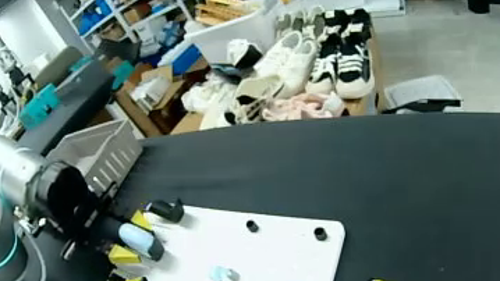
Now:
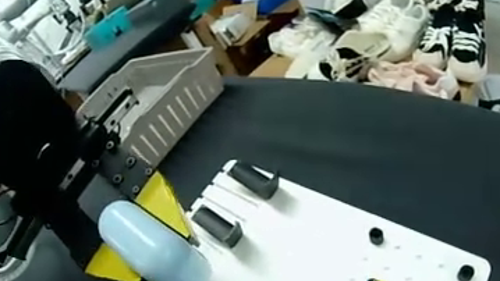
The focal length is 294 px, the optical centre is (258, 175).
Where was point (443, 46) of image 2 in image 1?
[330, 73]
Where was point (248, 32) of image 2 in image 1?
[167, 94]
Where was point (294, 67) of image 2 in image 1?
[205, 120]
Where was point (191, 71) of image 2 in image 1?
[114, 139]
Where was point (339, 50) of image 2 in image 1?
[238, 99]
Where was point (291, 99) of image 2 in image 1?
[192, 147]
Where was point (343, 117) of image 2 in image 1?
[228, 152]
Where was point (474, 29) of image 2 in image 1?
[356, 51]
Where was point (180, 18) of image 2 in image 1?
[103, 91]
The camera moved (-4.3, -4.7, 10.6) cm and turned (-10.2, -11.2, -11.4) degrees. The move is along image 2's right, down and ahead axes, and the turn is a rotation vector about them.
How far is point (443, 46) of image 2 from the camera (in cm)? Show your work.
In image 1: (330, 73)
Lens distortion: too large to triangulate
Depth ≈ 60.4 cm
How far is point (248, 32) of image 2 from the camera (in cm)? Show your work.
In image 1: (167, 94)
Lens distortion: too large to triangulate
Depth ≈ 168.8 cm
